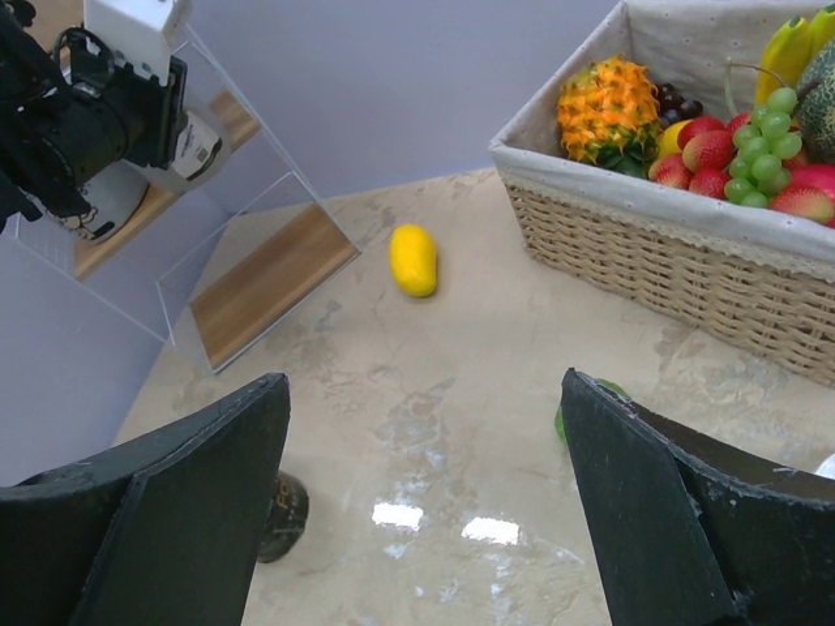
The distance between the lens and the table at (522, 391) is 0.561 meters.
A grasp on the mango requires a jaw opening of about 0.065 meters.
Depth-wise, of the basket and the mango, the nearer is the basket.
